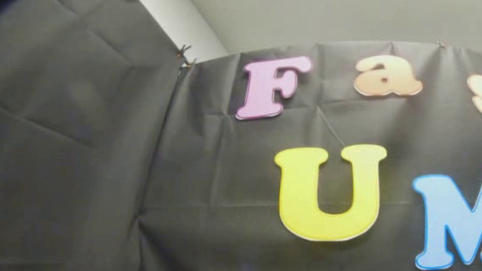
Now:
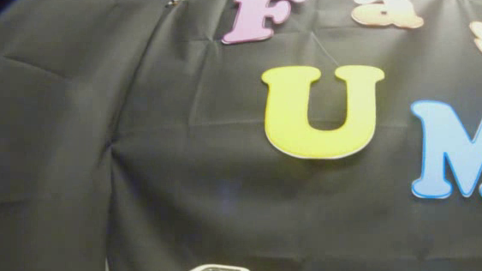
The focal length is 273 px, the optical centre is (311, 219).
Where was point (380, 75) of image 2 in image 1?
[383, 153]
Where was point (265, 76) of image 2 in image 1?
[278, 159]
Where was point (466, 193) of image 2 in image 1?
[467, 261]
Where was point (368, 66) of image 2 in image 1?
[372, 144]
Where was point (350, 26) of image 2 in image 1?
[354, 98]
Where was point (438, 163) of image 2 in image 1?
[440, 236]
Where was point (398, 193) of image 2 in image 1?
[403, 267]
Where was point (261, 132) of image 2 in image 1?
[276, 214]
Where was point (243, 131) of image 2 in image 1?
[260, 211]
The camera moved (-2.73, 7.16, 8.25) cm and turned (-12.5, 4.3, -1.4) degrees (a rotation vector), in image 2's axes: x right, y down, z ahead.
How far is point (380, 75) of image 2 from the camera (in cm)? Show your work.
Same point in image 1: (383, 153)
Lens distortion: too large to triangulate
Depth ≈ 68.1 cm
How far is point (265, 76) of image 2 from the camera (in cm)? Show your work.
Same point in image 1: (278, 159)
Lens distortion: too large to triangulate
Depth ≈ 70.8 cm
